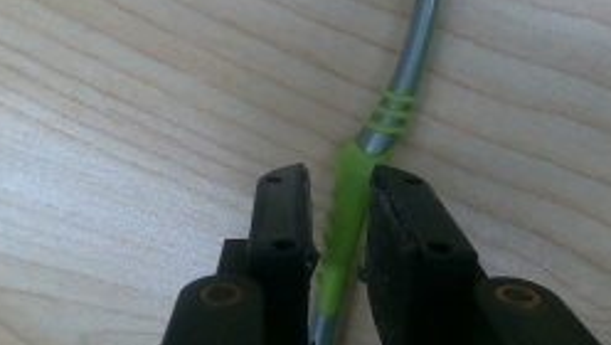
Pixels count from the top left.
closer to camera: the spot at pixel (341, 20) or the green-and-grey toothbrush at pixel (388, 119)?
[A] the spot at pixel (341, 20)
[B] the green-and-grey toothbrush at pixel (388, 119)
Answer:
[B] the green-and-grey toothbrush at pixel (388, 119)
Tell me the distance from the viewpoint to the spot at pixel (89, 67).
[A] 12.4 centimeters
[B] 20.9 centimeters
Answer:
[A] 12.4 centimeters
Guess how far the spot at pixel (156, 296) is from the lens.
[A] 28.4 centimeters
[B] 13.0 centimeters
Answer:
[B] 13.0 centimeters
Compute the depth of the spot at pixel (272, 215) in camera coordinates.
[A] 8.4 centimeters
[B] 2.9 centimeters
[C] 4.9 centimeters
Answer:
[A] 8.4 centimeters
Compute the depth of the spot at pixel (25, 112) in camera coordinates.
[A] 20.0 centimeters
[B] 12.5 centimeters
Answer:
[B] 12.5 centimeters
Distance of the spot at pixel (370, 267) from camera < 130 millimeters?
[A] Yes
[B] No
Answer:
[A] Yes
